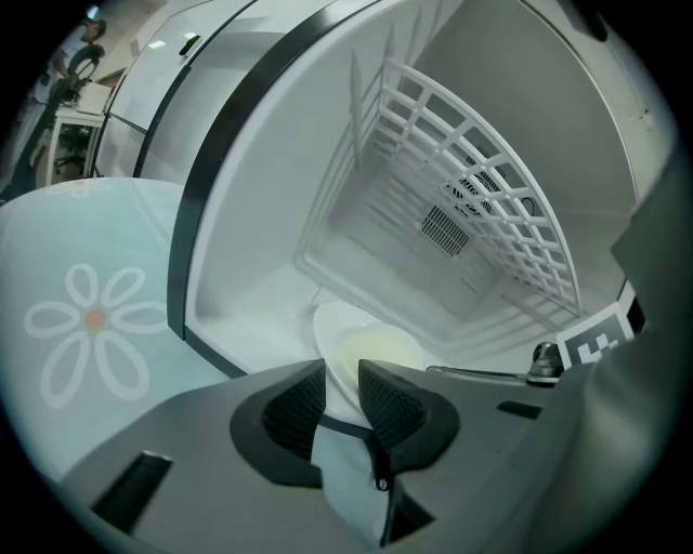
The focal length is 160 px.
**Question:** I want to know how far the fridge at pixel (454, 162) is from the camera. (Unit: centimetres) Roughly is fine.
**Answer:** 12 cm

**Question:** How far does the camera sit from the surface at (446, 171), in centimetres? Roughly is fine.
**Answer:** 14 cm

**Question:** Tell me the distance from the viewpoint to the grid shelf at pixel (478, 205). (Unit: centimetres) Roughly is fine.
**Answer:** 15 cm

